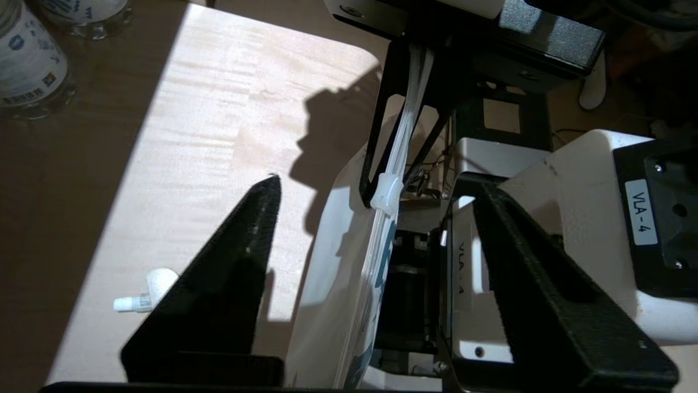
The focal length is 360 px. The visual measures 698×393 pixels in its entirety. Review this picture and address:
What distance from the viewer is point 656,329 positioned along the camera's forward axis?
0.653 feet

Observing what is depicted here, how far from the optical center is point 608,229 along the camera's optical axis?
22.0cm

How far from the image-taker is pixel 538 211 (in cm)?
29.4

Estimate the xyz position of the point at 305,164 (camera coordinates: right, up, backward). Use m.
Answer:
(-0.040, 0.035, -0.317)

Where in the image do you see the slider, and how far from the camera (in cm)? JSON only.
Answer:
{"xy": [385, 191], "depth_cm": 11.1}

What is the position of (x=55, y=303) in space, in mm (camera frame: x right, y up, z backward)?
(-203, -69, -243)

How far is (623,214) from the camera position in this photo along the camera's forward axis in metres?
0.212

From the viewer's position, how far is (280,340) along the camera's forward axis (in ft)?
0.877

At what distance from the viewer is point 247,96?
325 millimetres

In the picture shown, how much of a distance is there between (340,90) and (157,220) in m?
0.201

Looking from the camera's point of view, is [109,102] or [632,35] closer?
[109,102]

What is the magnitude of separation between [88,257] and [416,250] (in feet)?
2.453

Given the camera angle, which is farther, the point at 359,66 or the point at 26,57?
the point at 359,66

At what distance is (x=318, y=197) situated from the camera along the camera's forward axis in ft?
1.018

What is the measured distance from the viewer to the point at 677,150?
8.10 inches

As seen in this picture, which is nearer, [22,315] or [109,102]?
[22,315]

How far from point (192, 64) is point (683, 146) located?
368 millimetres

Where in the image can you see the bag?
(338, 262)

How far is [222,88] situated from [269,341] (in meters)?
0.222
